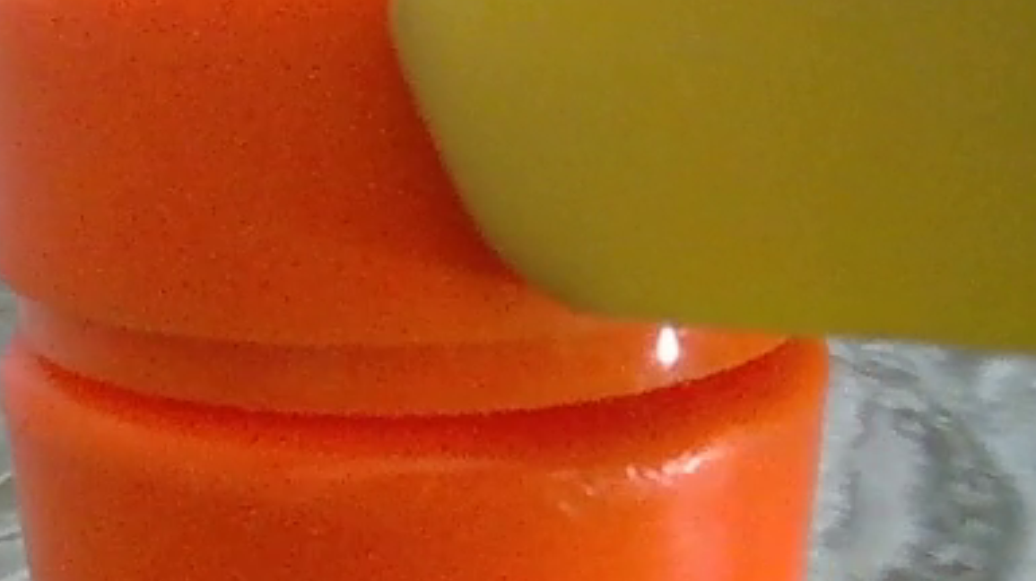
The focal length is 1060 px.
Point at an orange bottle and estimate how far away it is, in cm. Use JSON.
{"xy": [418, 558], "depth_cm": 4.9}
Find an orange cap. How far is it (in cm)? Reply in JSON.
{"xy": [232, 224], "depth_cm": 4.7}
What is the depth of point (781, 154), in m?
0.040
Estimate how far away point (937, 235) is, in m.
0.038
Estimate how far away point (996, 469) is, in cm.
47.1
